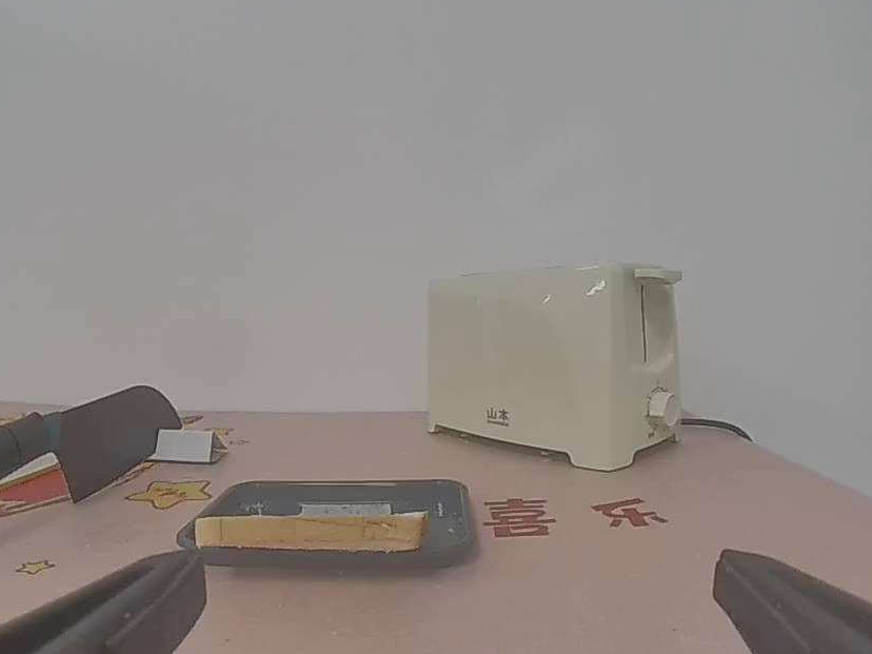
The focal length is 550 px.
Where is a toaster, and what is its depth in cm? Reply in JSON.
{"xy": [559, 358], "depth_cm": 42.2}
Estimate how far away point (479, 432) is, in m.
0.48
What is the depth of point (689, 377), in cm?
64.3
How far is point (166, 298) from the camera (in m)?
0.65
